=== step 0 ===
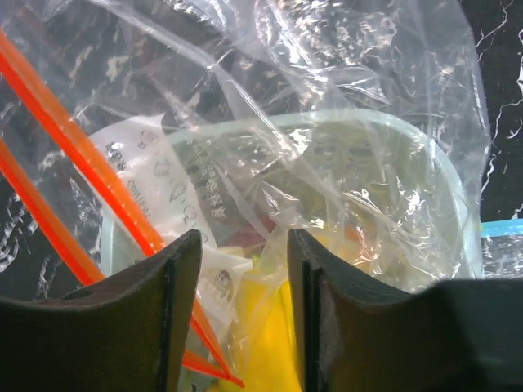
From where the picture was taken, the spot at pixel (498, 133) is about 33.8 cm away.
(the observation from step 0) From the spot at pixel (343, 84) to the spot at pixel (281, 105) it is 7.6 cm.
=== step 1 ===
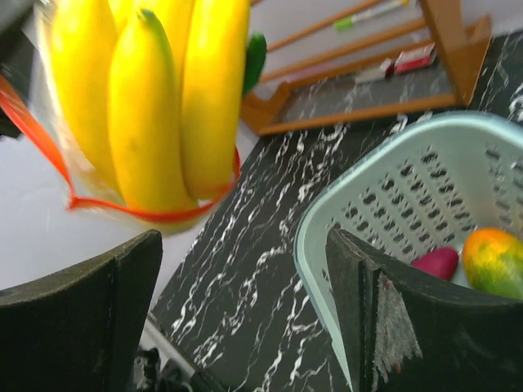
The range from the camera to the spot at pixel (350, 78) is 74.0 cm.
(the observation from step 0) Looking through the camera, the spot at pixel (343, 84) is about 37.4 cm away.
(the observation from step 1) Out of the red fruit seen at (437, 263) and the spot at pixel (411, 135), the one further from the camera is the red fruit seen at (437, 263).
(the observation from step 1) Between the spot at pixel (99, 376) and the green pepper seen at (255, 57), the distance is 16.5 cm.
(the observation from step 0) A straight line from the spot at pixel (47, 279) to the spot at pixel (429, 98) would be 47.0 cm long.
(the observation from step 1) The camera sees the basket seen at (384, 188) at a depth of 31.1 cm.
